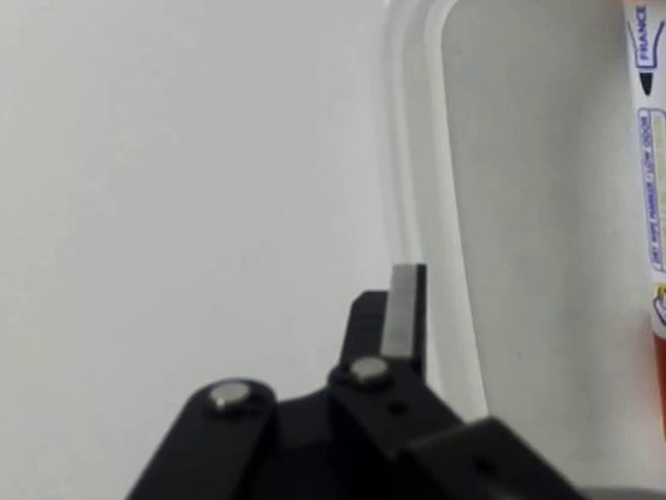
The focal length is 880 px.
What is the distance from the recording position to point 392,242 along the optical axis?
0.239m

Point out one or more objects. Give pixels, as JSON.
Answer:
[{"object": "clear plastic container", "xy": [419, 123]}]

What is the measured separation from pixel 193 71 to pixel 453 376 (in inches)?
4.28

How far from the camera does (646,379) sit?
246 mm

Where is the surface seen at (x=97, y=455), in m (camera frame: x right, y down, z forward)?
(-0.066, 0.059, 0.270)

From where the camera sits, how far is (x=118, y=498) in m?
0.274

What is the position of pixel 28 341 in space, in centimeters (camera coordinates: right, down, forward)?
(-8.2, 2.5, 25.9)

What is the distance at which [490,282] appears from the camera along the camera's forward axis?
241 mm

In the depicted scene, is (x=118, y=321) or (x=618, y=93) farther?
(x=118, y=321)

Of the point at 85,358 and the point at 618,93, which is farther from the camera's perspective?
the point at 85,358

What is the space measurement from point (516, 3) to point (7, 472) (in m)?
0.196

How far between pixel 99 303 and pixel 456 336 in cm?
9.8

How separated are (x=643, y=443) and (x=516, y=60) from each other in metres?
0.119

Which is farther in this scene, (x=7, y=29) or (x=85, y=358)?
(x=85, y=358)

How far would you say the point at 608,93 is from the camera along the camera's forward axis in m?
0.220

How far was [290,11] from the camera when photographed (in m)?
0.221

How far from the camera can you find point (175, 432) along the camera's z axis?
114 mm

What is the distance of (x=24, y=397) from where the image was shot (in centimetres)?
26.5
